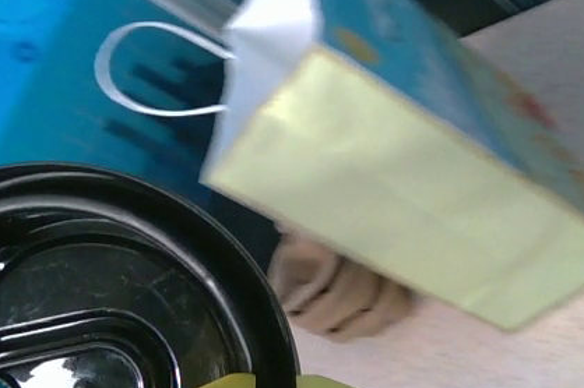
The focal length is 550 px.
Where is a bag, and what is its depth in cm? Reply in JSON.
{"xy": [368, 131], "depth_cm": 29.2}
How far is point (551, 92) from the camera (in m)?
0.488
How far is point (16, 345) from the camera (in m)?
0.111
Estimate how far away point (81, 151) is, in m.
0.703
